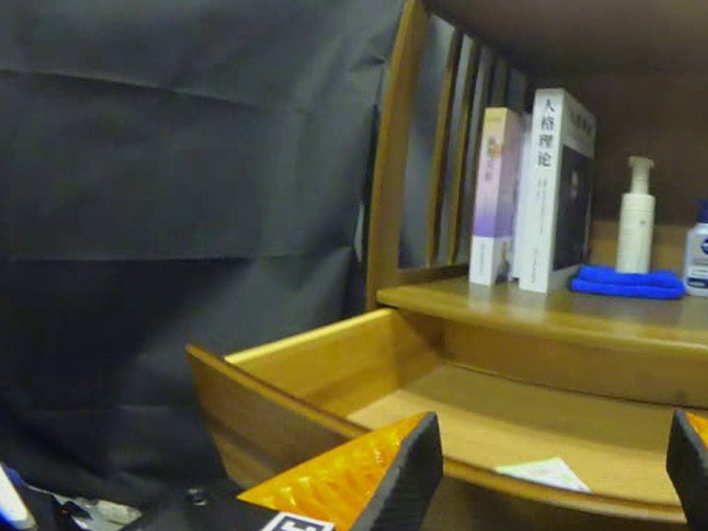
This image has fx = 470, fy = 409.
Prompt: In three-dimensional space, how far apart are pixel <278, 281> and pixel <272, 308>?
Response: 7 centimetres

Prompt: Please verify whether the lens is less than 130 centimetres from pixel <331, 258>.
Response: yes

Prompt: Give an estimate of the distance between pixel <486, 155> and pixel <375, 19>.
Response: 81 centimetres

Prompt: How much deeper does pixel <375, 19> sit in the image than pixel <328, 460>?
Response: 95 centimetres

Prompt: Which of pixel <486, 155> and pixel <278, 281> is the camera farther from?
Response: pixel <278, 281>

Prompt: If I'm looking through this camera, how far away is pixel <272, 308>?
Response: 101 centimetres

